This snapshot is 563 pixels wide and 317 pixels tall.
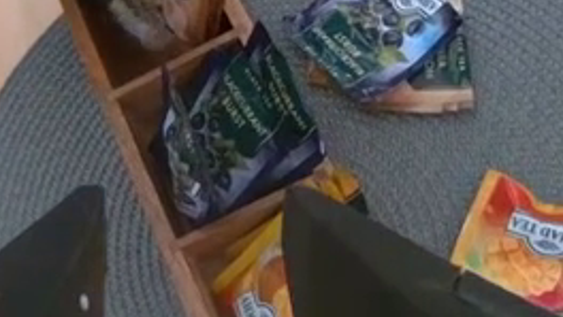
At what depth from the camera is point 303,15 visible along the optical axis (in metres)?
0.36

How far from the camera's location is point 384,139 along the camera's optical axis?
34.3 centimetres

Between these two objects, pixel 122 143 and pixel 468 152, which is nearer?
pixel 122 143

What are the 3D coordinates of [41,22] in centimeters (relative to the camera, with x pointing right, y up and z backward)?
(-14.0, 8.0, -38.3)

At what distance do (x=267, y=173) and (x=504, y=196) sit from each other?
10.3 centimetres

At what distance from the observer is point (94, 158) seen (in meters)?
0.35

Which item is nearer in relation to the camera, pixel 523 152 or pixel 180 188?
pixel 180 188

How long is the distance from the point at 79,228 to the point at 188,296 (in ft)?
0.66

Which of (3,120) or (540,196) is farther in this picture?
(3,120)

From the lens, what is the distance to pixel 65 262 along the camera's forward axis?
74 mm

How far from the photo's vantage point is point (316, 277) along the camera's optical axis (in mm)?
95

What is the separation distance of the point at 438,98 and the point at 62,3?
18.5 centimetres

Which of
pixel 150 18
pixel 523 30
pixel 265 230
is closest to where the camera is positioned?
pixel 265 230

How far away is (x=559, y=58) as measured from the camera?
34.7cm

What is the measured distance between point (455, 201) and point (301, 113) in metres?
0.09

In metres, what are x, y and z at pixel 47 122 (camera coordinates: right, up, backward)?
(-0.127, 0.019, -0.362)

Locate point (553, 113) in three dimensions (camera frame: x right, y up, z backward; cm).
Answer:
(11.8, 2.1, -33.9)

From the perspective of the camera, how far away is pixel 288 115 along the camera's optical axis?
0.29 meters

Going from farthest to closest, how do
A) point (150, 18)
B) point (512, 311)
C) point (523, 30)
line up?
point (523, 30)
point (150, 18)
point (512, 311)

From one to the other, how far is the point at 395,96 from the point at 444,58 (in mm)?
30

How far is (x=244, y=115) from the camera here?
299mm

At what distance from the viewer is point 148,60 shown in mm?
325

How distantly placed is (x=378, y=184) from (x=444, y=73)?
0.199 feet
